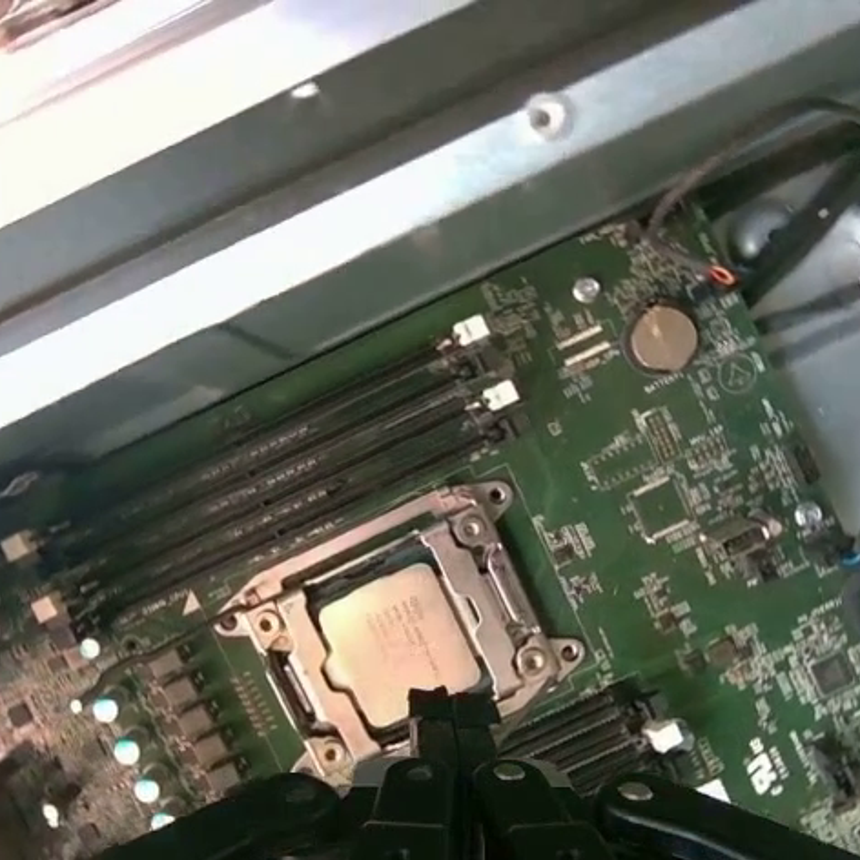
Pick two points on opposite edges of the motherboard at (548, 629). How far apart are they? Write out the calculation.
Physical span ~ 28.3 cm
Endpoints: (22, 820), (837, 525)
Span in pixels = sqrt((837 - 22)**2 + (820 - 525)**2) = 867 px
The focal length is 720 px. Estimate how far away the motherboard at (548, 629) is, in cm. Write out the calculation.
Distance from the camera = focal length * physical span / span in pixels = 720 * 28.3 / 867 = 23.5 cm
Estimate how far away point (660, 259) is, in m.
0.227
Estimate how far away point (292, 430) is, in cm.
22.6
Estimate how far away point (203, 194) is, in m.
0.076
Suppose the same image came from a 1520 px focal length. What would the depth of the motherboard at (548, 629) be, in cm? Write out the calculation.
Distance from the camera = focal length * physical span / span in pixels = 1520 * 28.3 / 867 = 49.6 cm
